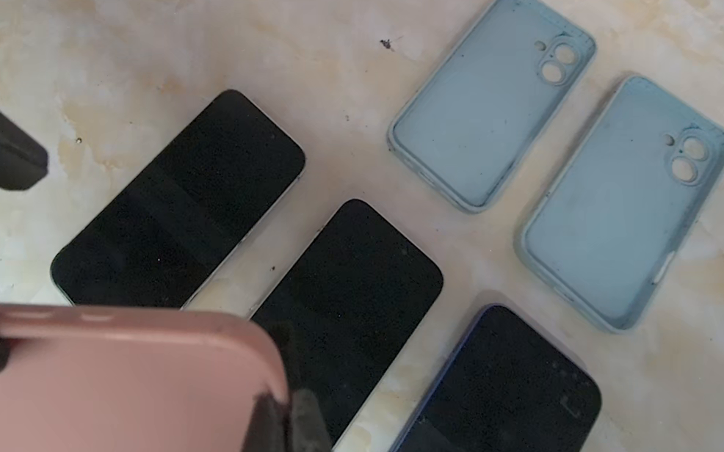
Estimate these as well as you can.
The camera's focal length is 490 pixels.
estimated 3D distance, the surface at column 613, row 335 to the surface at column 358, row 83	199mm.
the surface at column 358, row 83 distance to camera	318mm.
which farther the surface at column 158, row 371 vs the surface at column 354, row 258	The surface at column 354, row 258.
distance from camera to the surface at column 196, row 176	278mm.
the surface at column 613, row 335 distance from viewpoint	315mm.
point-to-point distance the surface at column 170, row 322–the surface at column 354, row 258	197mm.
